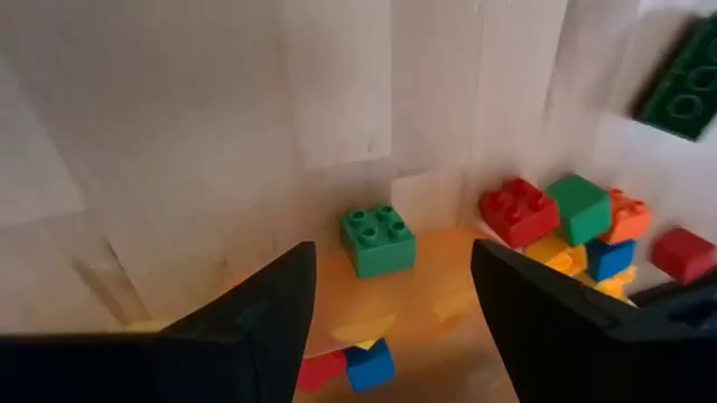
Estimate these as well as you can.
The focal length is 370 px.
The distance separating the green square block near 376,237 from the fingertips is 7.5 cm.
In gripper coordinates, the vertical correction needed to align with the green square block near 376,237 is 2.6 cm down.
